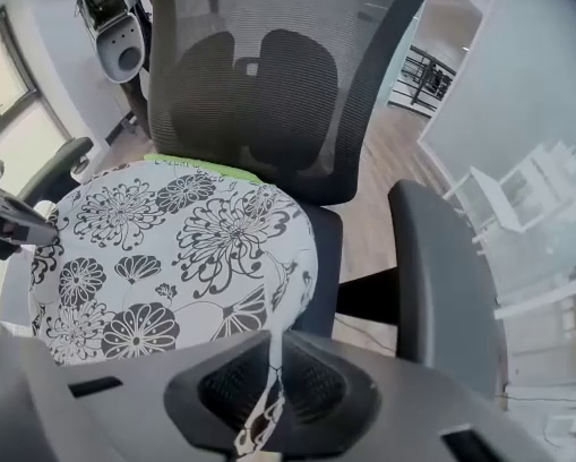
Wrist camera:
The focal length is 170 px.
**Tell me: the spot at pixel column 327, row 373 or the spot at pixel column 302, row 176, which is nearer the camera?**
The spot at pixel column 327, row 373.

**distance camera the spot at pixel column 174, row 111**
278 mm.

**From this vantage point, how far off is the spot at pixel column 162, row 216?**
195 mm.

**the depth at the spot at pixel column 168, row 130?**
305 mm.

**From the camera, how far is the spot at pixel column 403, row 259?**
107 mm.

